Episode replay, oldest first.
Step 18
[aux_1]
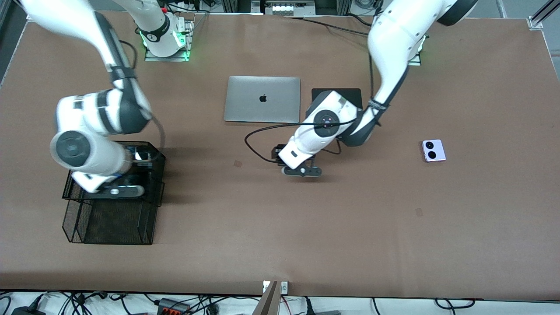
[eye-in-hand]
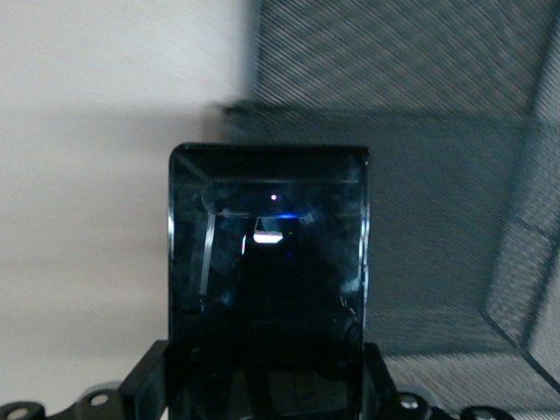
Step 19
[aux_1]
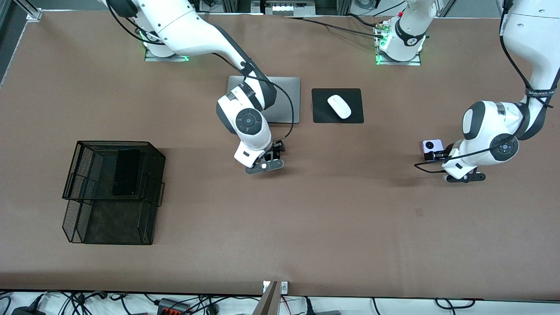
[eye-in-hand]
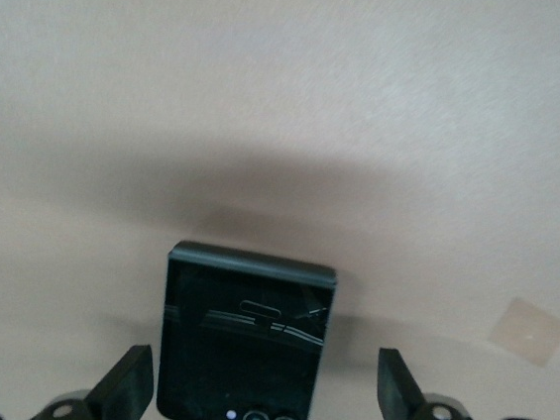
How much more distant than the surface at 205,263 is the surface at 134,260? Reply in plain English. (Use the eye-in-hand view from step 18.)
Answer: Along the optical axis, the surface at 134,260 lies beyond the surface at 205,263 by 194 mm.
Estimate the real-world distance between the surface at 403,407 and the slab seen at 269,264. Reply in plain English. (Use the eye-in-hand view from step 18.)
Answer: A straight line from the surface at 403,407 to the slab seen at 269,264 would be 59 mm long.
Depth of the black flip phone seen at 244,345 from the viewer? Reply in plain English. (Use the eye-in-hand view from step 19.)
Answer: The depth of the black flip phone seen at 244,345 is 165 mm.
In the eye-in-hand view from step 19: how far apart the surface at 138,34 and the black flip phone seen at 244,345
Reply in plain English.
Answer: Going straight from the surface at 138,34 to the black flip phone seen at 244,345 covers 139 mm.
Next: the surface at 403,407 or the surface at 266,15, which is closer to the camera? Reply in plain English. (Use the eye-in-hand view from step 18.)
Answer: In the comparison between the surface at 403,407 and the surface at 266,15, the closer to the camera is the surface at 403,407.
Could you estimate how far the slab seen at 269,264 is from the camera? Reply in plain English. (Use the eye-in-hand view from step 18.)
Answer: By my estimate, the slab seen at 269,264 is 130 mm from the camera.
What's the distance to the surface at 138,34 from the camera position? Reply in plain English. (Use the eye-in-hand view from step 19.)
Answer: The camera sees the surface at 138,34 at a depth of 163 mm.
